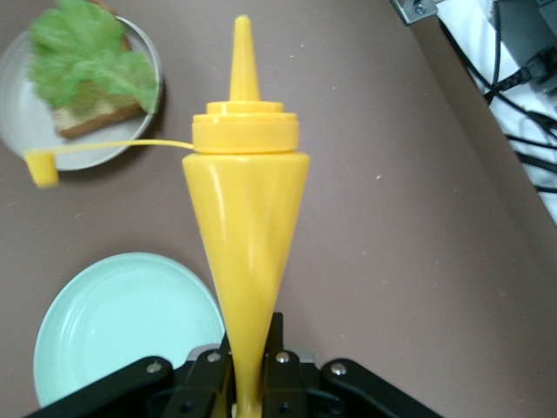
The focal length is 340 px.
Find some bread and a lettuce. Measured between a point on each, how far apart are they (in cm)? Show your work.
Bread: at (96, 108), depth ≈ 37.9 cm
Lettuce: at (76, 37), depth ≈ 36.0 cm
Offset in the image plane ≈ 7.2 cm
Depth offset = 37.9 - 36.0 = 1.9 cm
Total distance = sqrt(offset in the image plane^2 + depth offset^2) = sqrt(7.2^2 + 1.9^2) = 7.4 cm
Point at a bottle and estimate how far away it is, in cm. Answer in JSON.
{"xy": [246, 170], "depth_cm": 10.4}
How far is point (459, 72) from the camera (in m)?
0.389
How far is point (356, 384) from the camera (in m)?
0.101
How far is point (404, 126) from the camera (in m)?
0.383
